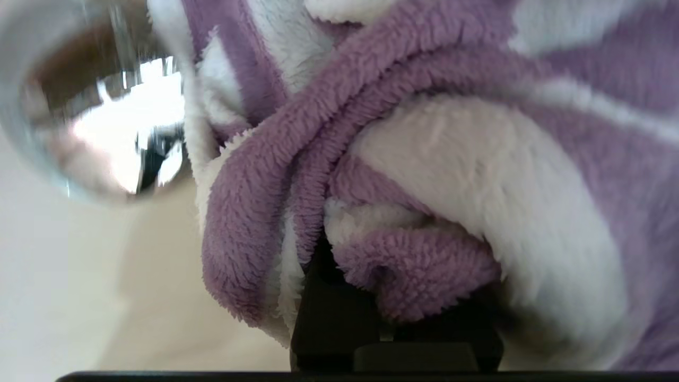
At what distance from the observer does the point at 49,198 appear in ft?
0.51

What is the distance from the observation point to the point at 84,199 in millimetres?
156
